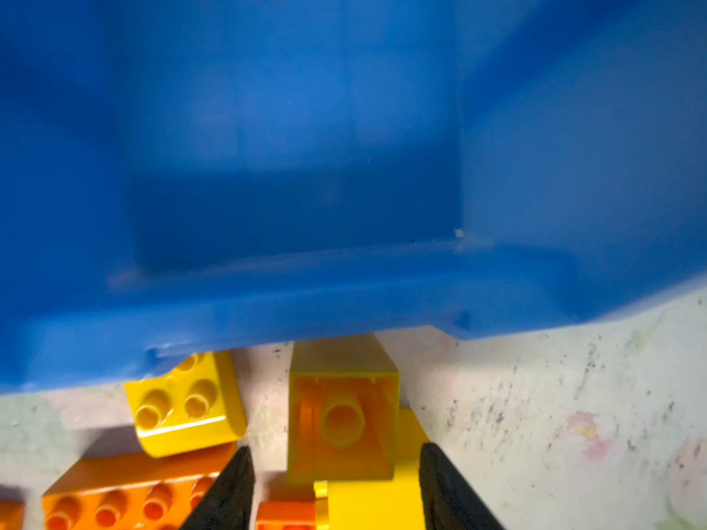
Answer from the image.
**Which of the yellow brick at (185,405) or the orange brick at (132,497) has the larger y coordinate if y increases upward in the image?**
the yellow brick

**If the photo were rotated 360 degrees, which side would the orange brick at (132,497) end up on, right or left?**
left

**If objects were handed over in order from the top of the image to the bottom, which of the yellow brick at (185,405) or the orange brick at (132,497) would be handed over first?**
the yellow brick

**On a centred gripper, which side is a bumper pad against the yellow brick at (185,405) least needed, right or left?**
right

